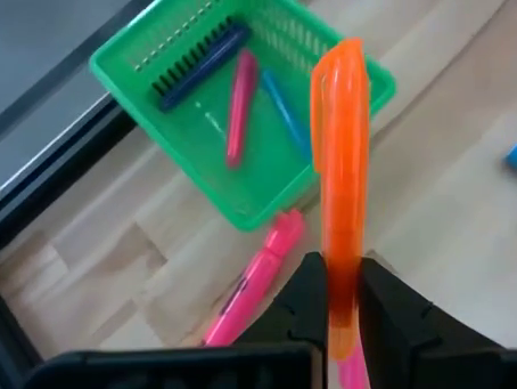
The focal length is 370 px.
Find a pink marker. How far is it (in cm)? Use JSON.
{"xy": [245, 75], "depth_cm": 25.4}
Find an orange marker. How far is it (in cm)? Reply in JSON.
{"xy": [338, 108], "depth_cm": 9.0}
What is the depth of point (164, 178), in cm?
25.5
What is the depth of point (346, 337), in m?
0.10
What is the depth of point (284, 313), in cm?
7.0
